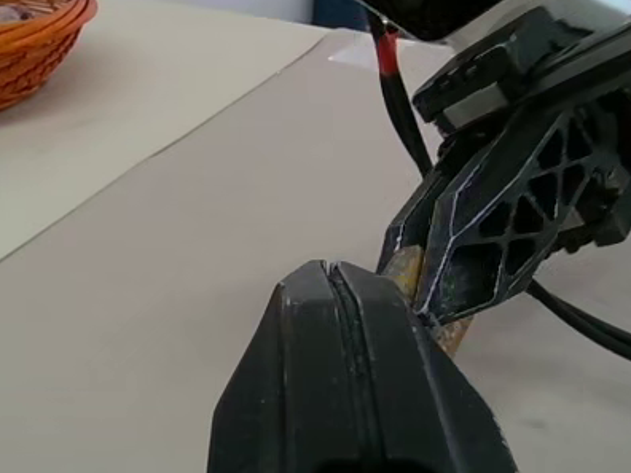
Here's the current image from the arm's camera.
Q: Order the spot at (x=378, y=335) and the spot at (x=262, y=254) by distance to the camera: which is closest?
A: The spot at (x=378, y=335).
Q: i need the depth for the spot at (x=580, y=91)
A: 15.4 centimetres.
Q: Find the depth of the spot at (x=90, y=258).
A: 31.5 centimetres.
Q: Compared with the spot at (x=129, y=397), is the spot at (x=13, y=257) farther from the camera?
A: Yes.
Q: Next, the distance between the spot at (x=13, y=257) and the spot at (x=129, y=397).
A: 12.1 centimetres.
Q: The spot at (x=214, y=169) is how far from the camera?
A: 40.2 centimetres.
